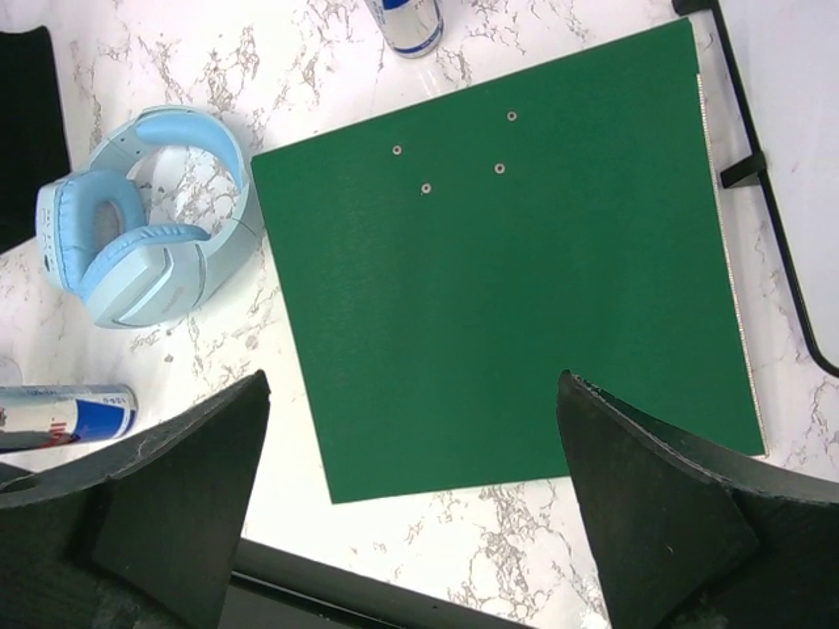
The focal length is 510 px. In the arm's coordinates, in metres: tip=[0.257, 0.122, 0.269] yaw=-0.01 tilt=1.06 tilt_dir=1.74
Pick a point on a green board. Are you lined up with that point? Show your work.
Green board: at (447, 281)
Spot straight below the gripper: (513, 396)
Error right in the image ~ -0.041 m
Error up in the image ~ 0.083 m
Image right, in the arm's axes = (cos(yaw), sin(yaw)) = (cos(-0.01), sin(-0.01)) = (1.000, -0.010)
Image up, in the arm's axes = (-sin(yaw), cos(yaw)) = (0.010, 1.000)
Move = error right * image right + error up * image up = -0.041 * (1.000, -0.010) + 0.083 * (0.010, 1.000) = (-0.040, 0.083) m
New position = tip + move = (0.257, 0.122) + (-0.040, 0.083) = (0.217, 0.205) m
Length of the move = sqrt((-0.040)**2 + 0.083**2) = 0.092 m
Lined up (within 0.02 m)? 0.092 >= 0.02, so no
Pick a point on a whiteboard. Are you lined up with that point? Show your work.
Whiteboard: at (784, 39)
Spot straight below the gripper: (513, 396)
Error right in the image ~ 0.184 m
Error up in the image ~ 0.220 m
Image right, in the arm's axes = (cos(yaw), sin(yaw)) = (cos(-0.01), sin(-0.01)) = (1.000, -0.010)
Image up, in the arm's axes = (-sin(yaw), cos(yaw)) = (0.010, 1.000)
Move = error right * image right + error up * image up = 0.184 * (1.000, -0.010) + 0.220 * (0.010, 1.000) = (0.186, 0.218) m
New position = tip + move = (0.257, 0.122) + (0.186, 0.218) = (0.443, 0.340) m
Length of the move = sqrt(0.186**2 + 0.218**2) = 0.287 m
Lined up (within 0.02 m)? 0.287 >= 0.02, so no
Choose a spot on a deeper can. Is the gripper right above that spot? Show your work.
Deeper can: at (409, 22)
Spot straight below the gripper: (513, 396)
Error right in the image ~ -0.066 m
Error up in the image ~ 0.298 m
Image right, in the arm's axes = (cos(yaw), sin(yaw)) = (cos(-0.01), sin(-0.01)) = (1.000, -0.010)
Image up, in the arm's axes = (-sin(yaw), cos(yaw)) = (0.010, 1.000)
Move = error right * image right + error up * image up = -0.066 * (1.000, -0.010) + 0.298 * (0.010, 1.000) = (-0.063, 0.299) m
New position = tip + move = (0.257, 0.122) + (-0.063, 0.299) = (0.194, 0.421) m
Length of the move = sqrt((-0.063)**2 + 0.299**2) = 0.306 m
Lined up (within 0.02 m)? 0.306 >= 0.02, so no
